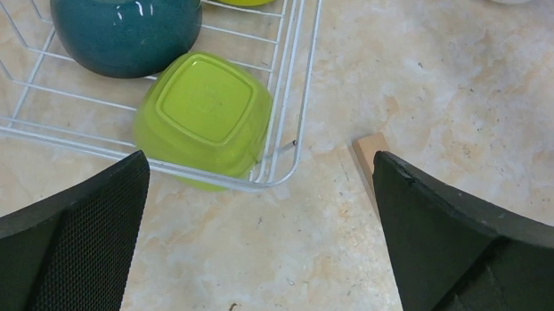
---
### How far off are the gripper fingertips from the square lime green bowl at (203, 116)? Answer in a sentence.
The gap from the gripper tips to the square lime green bowl at (203, 116) is around 12.5 cm.

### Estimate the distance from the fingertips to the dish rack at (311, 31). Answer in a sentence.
From the fingertips, the distance to the dish rack at (311, 31) comes to 26.1 cm.

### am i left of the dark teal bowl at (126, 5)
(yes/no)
No.

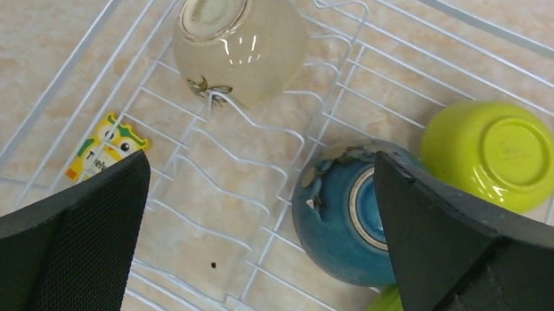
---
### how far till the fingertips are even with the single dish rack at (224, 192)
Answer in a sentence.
The approach-axis offset between the TCP and the single dish rack at (224, 192) is 9.5 cm.

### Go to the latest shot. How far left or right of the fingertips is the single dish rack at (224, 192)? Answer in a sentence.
The arm's lateral step to align the jaws with the single dish rack at (224, 192) is 3.4 cm left.

